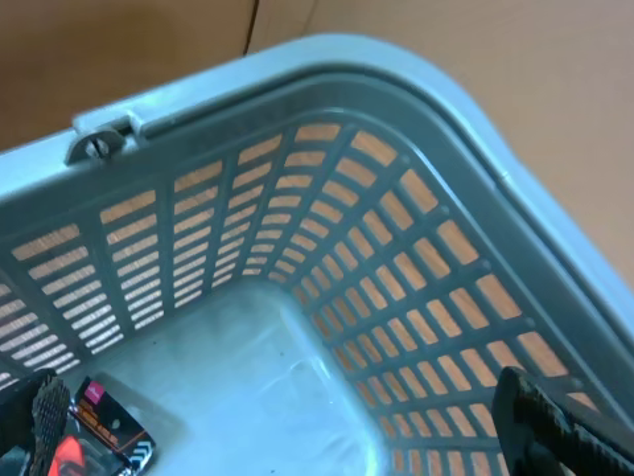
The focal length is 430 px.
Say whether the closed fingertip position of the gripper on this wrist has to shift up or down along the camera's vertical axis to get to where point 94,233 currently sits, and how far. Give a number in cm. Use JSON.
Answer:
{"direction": "up", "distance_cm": 3.6}

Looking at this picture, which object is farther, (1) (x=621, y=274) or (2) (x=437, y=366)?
(1) (x=621, y=274)

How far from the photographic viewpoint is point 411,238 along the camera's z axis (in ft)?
0.867

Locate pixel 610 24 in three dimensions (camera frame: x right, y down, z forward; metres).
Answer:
(0.250, -0.182, 0.386)

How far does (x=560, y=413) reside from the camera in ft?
0.250

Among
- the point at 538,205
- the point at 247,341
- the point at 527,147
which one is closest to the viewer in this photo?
the point at 538,205

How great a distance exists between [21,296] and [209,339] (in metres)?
0.198

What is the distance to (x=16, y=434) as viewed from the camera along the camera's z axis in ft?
0.242

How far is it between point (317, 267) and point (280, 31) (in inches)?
13.47

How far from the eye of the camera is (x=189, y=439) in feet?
1.116

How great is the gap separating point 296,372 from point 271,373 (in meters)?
0.023

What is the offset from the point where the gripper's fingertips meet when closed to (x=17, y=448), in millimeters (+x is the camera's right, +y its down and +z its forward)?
(-47, 6, -19)

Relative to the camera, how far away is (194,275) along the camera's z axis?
0.320 m

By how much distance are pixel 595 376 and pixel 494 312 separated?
52 mm

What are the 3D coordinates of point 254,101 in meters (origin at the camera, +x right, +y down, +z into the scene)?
(-0.027, -0.058, 0.181)

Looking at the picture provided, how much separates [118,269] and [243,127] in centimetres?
11.1

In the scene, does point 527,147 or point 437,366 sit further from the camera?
point 527,147

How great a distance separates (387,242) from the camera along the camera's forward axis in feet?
0.929

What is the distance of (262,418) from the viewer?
0.364 m

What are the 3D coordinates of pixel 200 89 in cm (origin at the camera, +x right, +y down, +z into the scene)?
(-4.6, -5.8, 16.4)

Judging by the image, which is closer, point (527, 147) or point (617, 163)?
point (617, 163)

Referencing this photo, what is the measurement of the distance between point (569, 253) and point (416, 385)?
0.530 ft

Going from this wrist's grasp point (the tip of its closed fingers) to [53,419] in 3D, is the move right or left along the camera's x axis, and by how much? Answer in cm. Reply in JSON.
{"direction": "left", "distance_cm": 4.7}

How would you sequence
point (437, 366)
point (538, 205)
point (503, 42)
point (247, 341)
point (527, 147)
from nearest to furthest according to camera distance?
point (538, 205) < point (437, 366) < point (247, 341) < point (503, 42) < point (527, 147)

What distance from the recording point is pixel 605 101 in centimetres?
42.3

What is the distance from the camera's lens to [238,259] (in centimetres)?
35.2

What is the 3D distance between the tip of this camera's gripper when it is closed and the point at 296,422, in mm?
304
